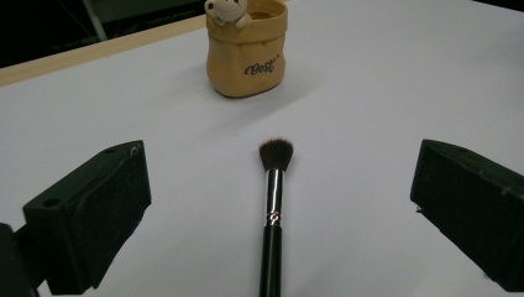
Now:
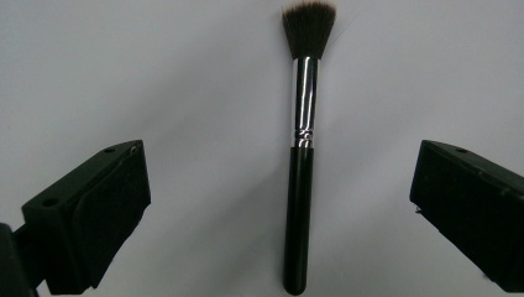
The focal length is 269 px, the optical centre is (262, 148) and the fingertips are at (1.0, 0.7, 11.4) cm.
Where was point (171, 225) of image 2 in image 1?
out of view
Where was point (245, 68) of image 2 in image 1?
[231, 179]
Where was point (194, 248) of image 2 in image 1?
out of view
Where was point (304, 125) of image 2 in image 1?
[274, 210]
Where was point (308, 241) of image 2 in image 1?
out of view
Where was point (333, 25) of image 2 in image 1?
[292, 154]
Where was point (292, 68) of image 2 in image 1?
[265, 177]
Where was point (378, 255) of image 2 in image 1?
out of view
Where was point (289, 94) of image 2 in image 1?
[262, 194]
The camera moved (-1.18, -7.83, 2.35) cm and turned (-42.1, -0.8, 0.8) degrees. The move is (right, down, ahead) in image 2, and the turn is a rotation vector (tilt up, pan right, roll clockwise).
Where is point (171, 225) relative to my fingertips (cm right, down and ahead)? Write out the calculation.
Same point in image 1: out of view, so can't triangulate
Depth by eye ~ 13.9 cm
Right of the camera = (x - centre x) * depth / focal length = (171 - 262) * 13.9 / 269 = -4.7 cm
Down from the camera = (y - centre y) * depth / focal length = (225 - 148) * 13.9 / 269 = 4.0 cm
Offset = (right, down, depth) - fingertips = (-4.7, 4.0, 13.9) - (1.0, 0.7, 11.4) = (-5.7, 3.3, 2.5) cm
Between the fingers? no
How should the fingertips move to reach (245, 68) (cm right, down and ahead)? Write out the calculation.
Same point in image 1: (231, 179)
Lens distortion: small
Without the rotation = (231, 179) rotated by (42.1, 0.8, -0.8) degrees = (227, -43)
Parallax in y = -43 - 68 = -111 px
Pixels from centre = -43 - 148 = -191 px
Depth = (focal length * move down - pixels from centre * move ahead) / parallax = (269 * (-7.83) - (-191) * 2.35) / (-111) = (-2106.27 - (-448.85)) / (-111) = -1657.42 / (-111) = 14.9 cm
Right of the camera = (x - centre x) * depth / focal length = (245 - 262) * 14.9 / 269 = -0.9 cm
Down from the camera = (y - centre y) * depth / focal length = (68 - 148) * 14.9 / 269 = -4.4 cm
Offset = (right, down, depth) - fingertips = (-0.9, -4.4, 14.9) - (1.0, 0.7, 11.4) = (-1.9, -5.1, 3.5) cm
Between the fingers? no
